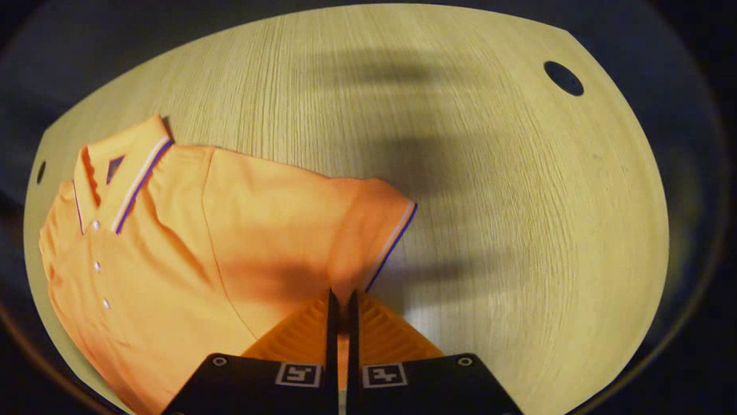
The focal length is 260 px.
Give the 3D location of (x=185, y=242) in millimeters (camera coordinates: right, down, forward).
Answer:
(-127, 31, 145)

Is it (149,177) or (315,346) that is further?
(149,177)

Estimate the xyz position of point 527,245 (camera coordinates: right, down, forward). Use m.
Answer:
(0.104, 0.030, 0.142)

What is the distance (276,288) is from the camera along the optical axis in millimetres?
142

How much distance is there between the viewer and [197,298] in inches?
5.33

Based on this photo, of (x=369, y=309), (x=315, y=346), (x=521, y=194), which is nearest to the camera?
(x=315, y=346)

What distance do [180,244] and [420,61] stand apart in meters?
0.247

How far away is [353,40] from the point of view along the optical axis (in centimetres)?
18.7

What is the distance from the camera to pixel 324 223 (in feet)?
0.496

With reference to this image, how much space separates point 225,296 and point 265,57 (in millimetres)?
228

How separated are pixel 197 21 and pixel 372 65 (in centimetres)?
23.1

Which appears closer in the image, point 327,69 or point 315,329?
point 315,329

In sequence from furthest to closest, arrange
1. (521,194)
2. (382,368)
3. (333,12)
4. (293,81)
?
(333,12)
(293,81)
(521,194)
(382,368)

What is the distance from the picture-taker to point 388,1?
20.2 cm

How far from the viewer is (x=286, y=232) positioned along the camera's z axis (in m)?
0.151

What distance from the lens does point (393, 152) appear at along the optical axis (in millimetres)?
160

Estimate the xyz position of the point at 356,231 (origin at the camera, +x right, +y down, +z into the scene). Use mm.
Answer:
(-6, 16, 147)

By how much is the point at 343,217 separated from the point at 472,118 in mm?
121

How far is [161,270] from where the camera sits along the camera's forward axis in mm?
136

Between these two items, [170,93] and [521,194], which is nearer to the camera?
[521,194]

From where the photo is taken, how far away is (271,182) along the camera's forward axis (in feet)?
0.512

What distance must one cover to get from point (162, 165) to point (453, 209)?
0.721 ft
